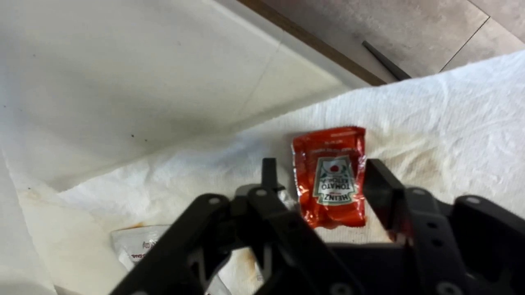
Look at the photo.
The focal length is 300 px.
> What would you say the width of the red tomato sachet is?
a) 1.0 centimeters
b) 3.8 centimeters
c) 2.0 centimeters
b
